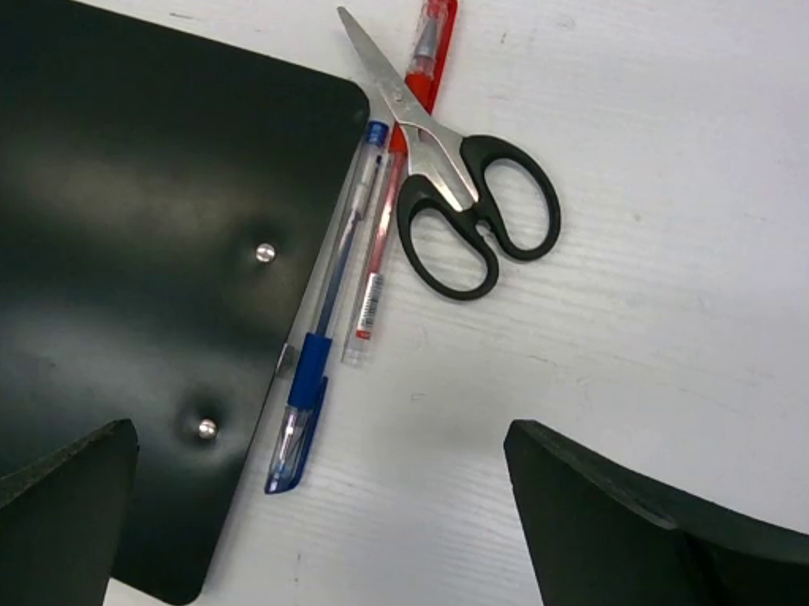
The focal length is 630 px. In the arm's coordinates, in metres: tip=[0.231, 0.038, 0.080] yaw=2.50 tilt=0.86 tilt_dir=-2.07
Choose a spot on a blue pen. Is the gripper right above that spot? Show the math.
Blue pen: pixel (307, 393)
Spot straight below the gripper: (361, 401)
Error right in the picture ≈ -0.020 m
Error up in the picture ≈ 0.004 m
Picture right, in the arm's axes = (cos(yaw), sin(yaw)) = (cos(2.50), sin(2.50)) = (-0.801, 0.598)
Picture up, in the arm's axes = (-sin(yaw), cos(yaw)) = (-0.598, -0.801)
Move = error right · picture right + error up · picture up = -0.020 · (-0.801, 0.598) + 0.004 · (-0.598, -0.801) = (0.014, -0.015) m
New position = tip + move = (0.231, 0.038) + (0.014, -0.015) = (0.245, 0.023) m
Distance to move = √(0.014² + (-0.015)²) = 0.021 m
Lined up (within 0.02 m)? 0.021 ≥ 0.02, so no
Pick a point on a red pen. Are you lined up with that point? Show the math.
Red pen: pixel (423, 76)
Spot straight below the gripper: (361, 401)
Error right in the picture ≈ 0.025 m
Error up in the picture ≈ 0.121 m
Picture right, in the arm's axes = (cos(yaw), sin(yaw)) = (cos(2.50), sin(2.50)) = (-0.801, 0.598)
Picture up, in the arm's axes = (-sin(yaw), cos(yaw)) = (-0.598, -0.801)
Move = error right · picture right + error up · picture up = 0.025 · (-0.801, 0.598) + 0.121 · (-0.598, -0.801) = (-0.092, -0.082) m
New position = tip + move = (0.231, 0.038) + (-0.092, -0.082) = (0.139, -0.044) m
Distance to move = √((-0.092)² + (-0.082)²) = 0.123 m
Lined up (within 0.02 m)? 0.123 ≥ 0.02, so no
